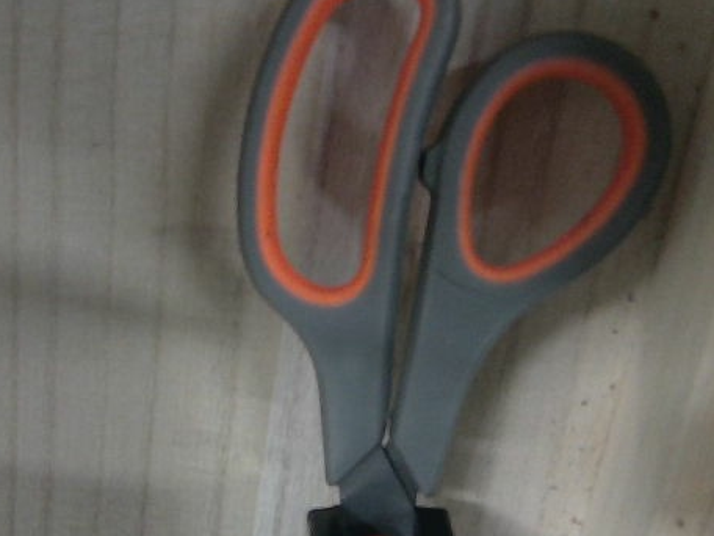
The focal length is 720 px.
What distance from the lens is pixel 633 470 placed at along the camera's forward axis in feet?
0.53

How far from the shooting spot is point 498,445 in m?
0.17

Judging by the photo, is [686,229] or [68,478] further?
[68,478]

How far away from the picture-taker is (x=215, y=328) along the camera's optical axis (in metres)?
0.17

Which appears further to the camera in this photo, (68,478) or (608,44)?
(68,478)

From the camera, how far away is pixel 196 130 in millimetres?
161

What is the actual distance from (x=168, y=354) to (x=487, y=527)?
0.283ft

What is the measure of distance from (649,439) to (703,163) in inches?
2.36

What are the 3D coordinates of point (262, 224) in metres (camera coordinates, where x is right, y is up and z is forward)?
(-0.018, 0.008, 0.139)

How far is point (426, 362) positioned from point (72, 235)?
0.296ft

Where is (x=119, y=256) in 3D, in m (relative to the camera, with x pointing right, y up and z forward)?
(-0.056, 0.003, 0.170)

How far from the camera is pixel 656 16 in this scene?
14.5 centimetres

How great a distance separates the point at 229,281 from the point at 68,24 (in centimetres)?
6.8

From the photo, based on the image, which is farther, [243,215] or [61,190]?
[61,190]

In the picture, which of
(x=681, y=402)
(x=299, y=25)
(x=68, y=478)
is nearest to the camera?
(x=299, y=25)

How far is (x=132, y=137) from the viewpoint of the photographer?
164mm

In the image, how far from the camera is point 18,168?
0.558ft

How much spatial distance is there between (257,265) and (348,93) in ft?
0.14

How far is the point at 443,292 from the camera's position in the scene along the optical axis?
5.56 inches

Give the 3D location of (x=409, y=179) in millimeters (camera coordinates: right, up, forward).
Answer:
(10, 17, 137)

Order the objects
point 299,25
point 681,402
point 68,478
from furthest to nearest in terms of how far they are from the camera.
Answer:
point 68,478 > point 681,402 > point 299,25

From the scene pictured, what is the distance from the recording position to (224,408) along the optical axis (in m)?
0.17

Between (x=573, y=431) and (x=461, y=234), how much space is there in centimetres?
5.6
